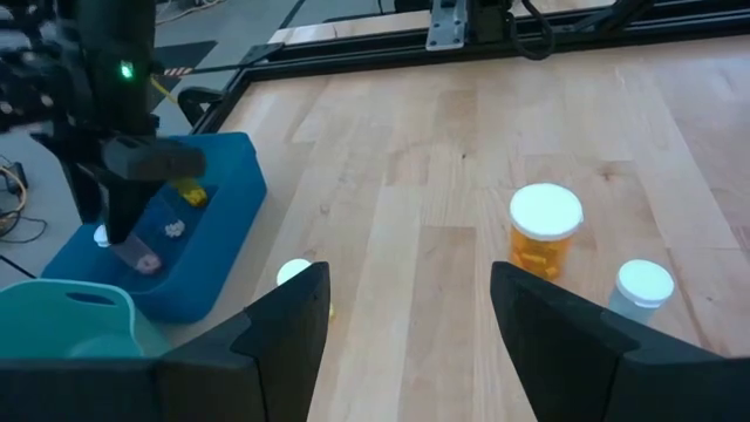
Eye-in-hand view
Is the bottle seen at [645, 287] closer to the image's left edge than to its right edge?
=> No
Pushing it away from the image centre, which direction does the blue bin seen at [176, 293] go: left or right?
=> Left
